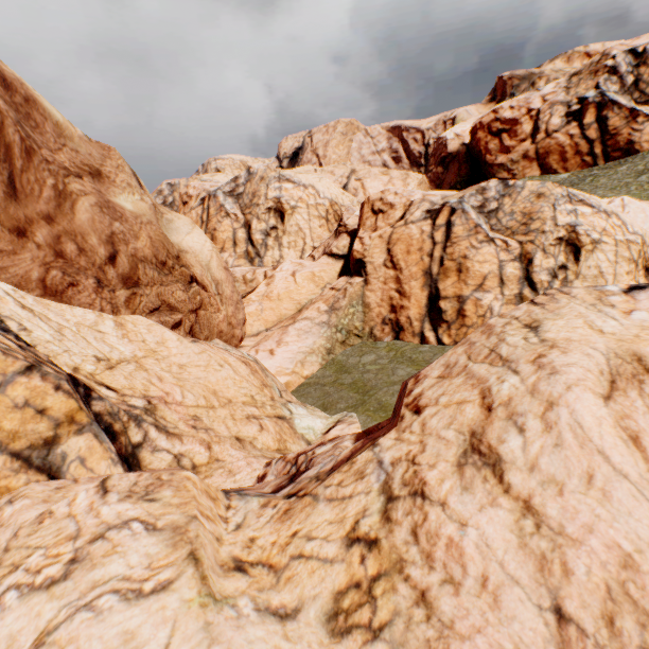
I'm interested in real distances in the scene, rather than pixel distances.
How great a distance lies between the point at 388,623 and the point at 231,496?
1920 mm

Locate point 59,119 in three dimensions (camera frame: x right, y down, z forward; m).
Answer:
(-8.62, -6.68, 11.17)

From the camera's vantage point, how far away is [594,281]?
1587cm

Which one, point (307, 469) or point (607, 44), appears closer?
point (307, 469)

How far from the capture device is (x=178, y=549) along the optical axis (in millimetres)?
2528

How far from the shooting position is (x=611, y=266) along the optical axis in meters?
15.9

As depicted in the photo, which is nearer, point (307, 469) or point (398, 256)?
point (307, 469)

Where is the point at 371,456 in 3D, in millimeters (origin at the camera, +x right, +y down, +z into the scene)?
(454, 1276, 3256)

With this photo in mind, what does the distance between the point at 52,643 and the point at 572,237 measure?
66.5 feet

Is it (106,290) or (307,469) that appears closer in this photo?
(307,469)

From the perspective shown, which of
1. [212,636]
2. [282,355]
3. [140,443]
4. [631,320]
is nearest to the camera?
[212,636]

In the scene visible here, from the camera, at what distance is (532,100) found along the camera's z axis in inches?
1953

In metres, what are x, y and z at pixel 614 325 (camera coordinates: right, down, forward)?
(2.68, 0.01, 3.12)

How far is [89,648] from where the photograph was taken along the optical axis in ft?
6.45

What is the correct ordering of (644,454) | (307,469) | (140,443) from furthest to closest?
1. (140,443)
2. (307,469)
3. (644,454)

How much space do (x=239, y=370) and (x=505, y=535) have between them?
10.7 metres

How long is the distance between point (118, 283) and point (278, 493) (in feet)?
31.3

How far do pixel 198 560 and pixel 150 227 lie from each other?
13413 millimetres

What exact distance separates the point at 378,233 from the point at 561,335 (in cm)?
1863

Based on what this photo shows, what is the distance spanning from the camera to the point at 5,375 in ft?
15.8

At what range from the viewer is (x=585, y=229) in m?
16.0

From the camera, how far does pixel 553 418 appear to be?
2589 mm

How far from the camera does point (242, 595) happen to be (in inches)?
94.4
